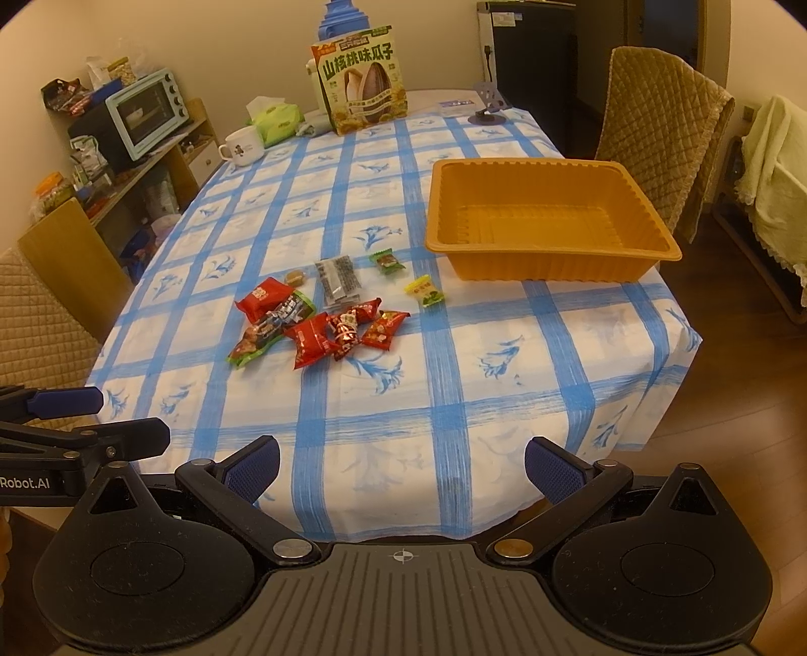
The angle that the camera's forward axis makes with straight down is 42 deg.
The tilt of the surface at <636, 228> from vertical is 15 deg.
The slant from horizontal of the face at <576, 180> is 76 deg.
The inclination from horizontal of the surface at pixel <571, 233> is 0 deg.
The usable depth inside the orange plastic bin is 64 millimeters.
